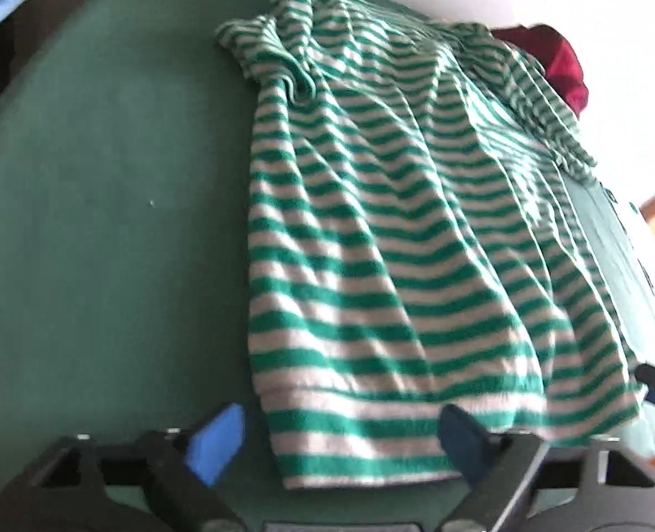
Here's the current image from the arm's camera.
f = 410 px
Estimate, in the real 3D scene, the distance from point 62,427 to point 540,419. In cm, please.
around 27.1 cm
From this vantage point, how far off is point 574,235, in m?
around 0.409 m
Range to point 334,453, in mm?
around 165 mm
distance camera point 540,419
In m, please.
around 0.233 m
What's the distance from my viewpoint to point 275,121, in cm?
around 26.9 cm
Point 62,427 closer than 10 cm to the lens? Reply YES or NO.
NO
